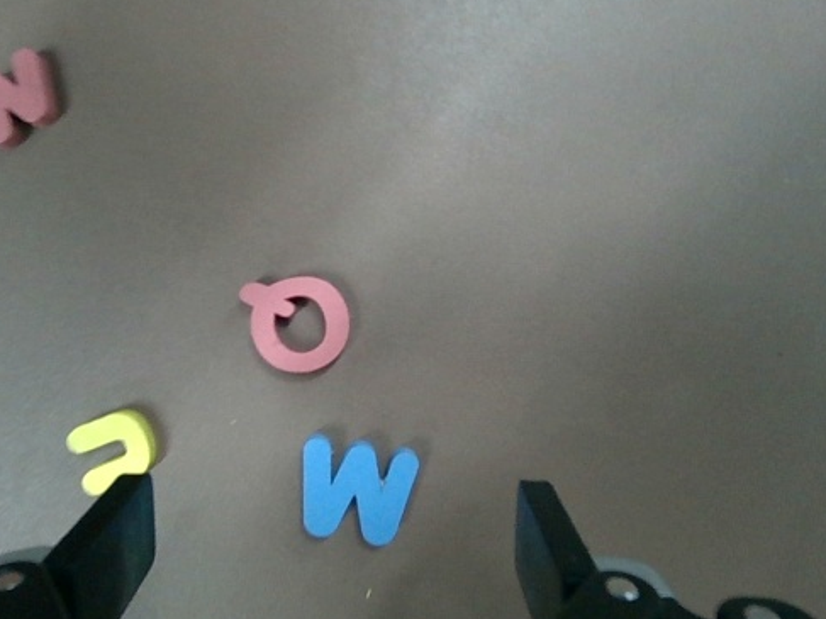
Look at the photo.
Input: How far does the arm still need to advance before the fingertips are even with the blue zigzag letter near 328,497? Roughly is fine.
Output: About 5 centimetres
